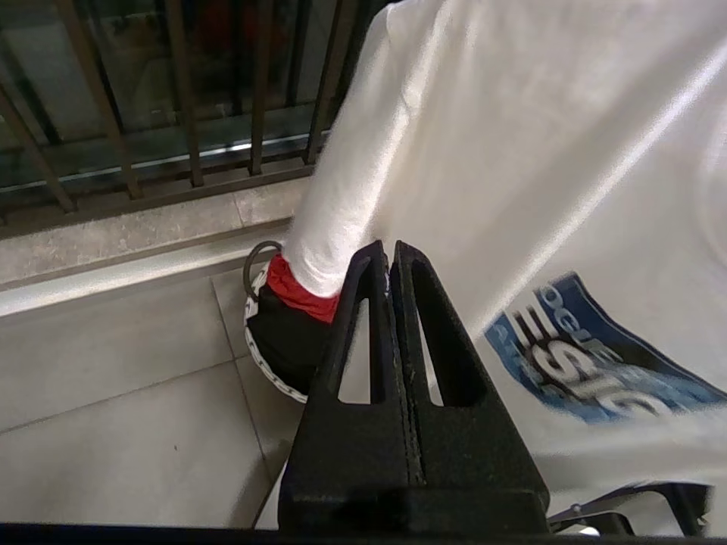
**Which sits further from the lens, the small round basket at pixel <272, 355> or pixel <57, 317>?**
pixel <57, 317>

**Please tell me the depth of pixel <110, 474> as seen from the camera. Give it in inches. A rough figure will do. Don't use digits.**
forty-five inches

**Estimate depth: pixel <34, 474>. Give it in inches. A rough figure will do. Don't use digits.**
forty-four inches

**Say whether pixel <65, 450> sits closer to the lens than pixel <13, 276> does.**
no

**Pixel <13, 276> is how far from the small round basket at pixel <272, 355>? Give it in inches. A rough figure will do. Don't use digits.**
twenty-two inches

